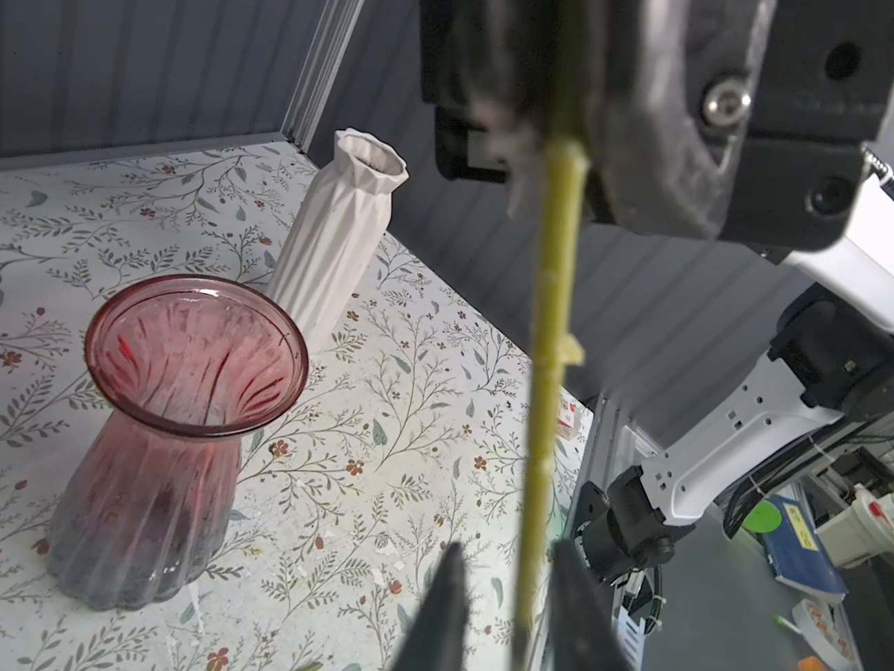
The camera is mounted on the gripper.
**teleop check: sideways distance from claw to the pink vase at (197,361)?**
17.6 centimetres left

**distance camera the pink vase**
26.7 centimetres

